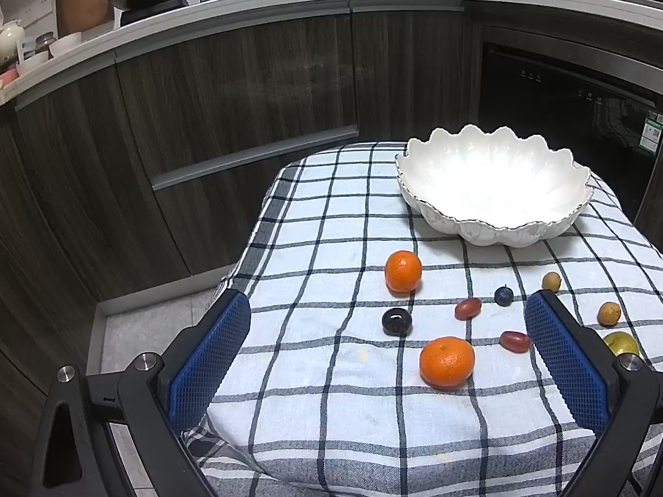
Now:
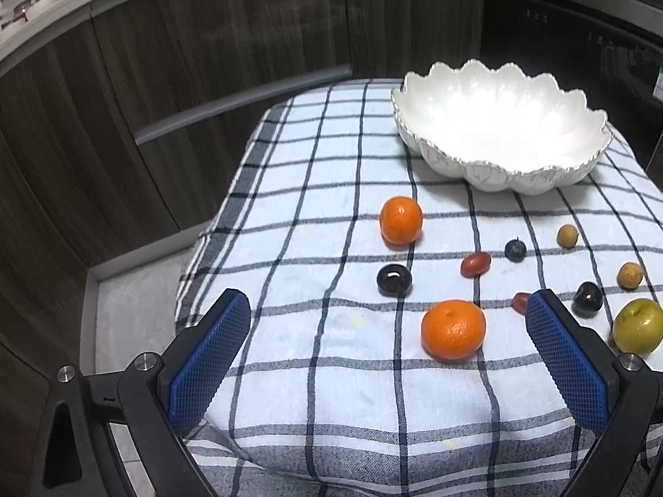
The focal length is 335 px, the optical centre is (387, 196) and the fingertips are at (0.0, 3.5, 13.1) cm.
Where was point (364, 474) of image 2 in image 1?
[368, 483]
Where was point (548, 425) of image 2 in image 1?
[531, 442]
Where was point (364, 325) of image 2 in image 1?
[370, 359]
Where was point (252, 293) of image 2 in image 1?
[271, 331]
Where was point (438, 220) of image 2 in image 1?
[436, 271]
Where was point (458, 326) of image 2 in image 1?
[450, 357]
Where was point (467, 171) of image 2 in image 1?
[461, 228]
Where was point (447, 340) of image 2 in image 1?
[441, 369]
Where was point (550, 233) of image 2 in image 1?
[536, 280]
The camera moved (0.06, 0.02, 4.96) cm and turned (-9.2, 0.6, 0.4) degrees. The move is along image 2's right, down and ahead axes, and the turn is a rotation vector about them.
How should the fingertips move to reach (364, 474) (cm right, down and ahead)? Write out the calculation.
Match in image 1: (368, 483)
Lens distortion: too large to triangulate
Depth by eye ≈ 16.1 cm
Right of the camera ≈ -1.5 cm
Down from the camera ≈ 18.0 cm
From the fingertips = (right, down, depth) − fingertips = (-1.5, 18.0, 16.1) − (0.0, 3.5, 13.1) = (-1.5, 14.5, 3.0) cm
Between the fingers? no
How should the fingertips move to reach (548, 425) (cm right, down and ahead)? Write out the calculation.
Match in image 1: (531, 442)
Lens distortion: too large to triangulate
Depth by eye ≈ 17.3 cm
Right of the camera ≈ 11.2 cm
Down from the camera ≈ 16.0 cm
From the fingertips = (right, down, depth) − fingertips = (11.2, 16.0, 17.3) − (0.0, 3.5, 13.1) = (11.2, 12.5, 4.2) cm
Between the fingers? no
